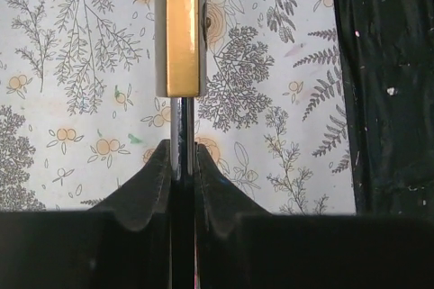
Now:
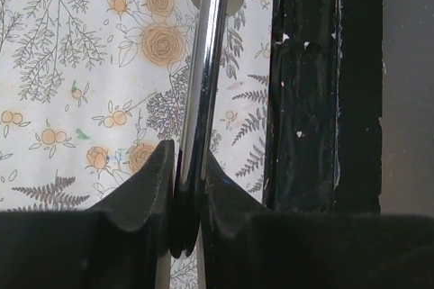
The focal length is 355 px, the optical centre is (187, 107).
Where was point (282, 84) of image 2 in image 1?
[356, 34]
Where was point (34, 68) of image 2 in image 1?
[76, 81]
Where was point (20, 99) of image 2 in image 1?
[69, 115]
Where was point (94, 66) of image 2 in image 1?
[132, 65]
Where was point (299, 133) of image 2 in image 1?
[390, 90]
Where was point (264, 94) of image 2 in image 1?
[333, 53]
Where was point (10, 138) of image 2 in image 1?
[69, 154]
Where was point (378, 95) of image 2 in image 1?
out of view
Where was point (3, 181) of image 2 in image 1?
[71, 196]
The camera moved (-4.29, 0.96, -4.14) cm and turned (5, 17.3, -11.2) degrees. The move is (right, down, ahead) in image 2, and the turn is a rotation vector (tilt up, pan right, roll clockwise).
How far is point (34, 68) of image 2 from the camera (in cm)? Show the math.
Same point in image 1: (76, 81)
Lens distortion: small
With the camera's turn undone = (76, 81) rotated by (-5, -17.3, 11.2) degrees = (-51, 75)
Shift in x = -51 - 34 = -85 px
Pixels from centre = -51 - 187 = -238 px
Depth = (focal length * move right - pixels from centre * move ahead) / shift = (355 * (-4.29) - (-238) * (-4.14)) / (-85) = (-1522.95 - 985.32) / (-85) = -2508.27 / (-85) = 29.5 cm
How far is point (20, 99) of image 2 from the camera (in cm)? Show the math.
Same point in image 1: (69, 115)
Lens distortion: small
With the camera's turn undone = (69, 115) rotated by (-5, -17.3, 11.2) degrees = (-70, 111)
Shift in x = -70 - 20 = -90 px
Pixels from centre = -70 - 187 = -257 px
Depth = (focal length * move right - pixels from centre * move ahead) / shift = (355 * (-4.29) - (-257) * (-4.14)) / (-90) = (-1522.95 - 1063.98) / (-90) = -2586.93 / (-90) = 28.7 cm
